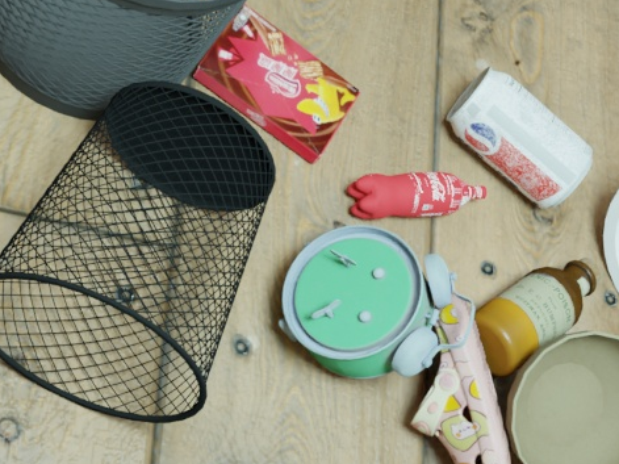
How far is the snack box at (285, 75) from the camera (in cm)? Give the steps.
Edges: (218, 39), (338, 128)
Real size ≈ 13.7 cm
Apparent size = √((338 − 218)² + (128 − 39)²) = 149 px
Focal length ≈ 1210 px
Depth = focal length × real size / apparent size = 1210 × 13.7 / 149 = 111.3 cm
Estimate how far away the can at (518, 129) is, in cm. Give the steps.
Edges: (465, 90), (578, 186)
Real size ≈ 14.6 cm
Apparent size = √((578 − 465)² + (186 − 90)²) = 148 px
Depth = focal length × real size / apparent size = 1210 × 14.6 / 148 = 119.4 cm
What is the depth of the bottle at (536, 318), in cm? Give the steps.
Edges: (484, 352), (591, 268)
Real size ≈ 13.1 cm
Apparent size = √((591 − 484)² + (352 − 268)²) = 136 px
Depth = focal length × real size / apparent size = 1210 × 13.1 / 136 = 116.6 cm
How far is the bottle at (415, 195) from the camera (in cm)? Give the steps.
Edges: (348, 195), (486, 190)
Real size ≈ 13.0 cm
Apparent size = √((486 − 348)² + (195 − 190)²) = 138 px
Depth = focal length × real size / apparent size = 1210 × 13.0 / 138 = 114.0 cm
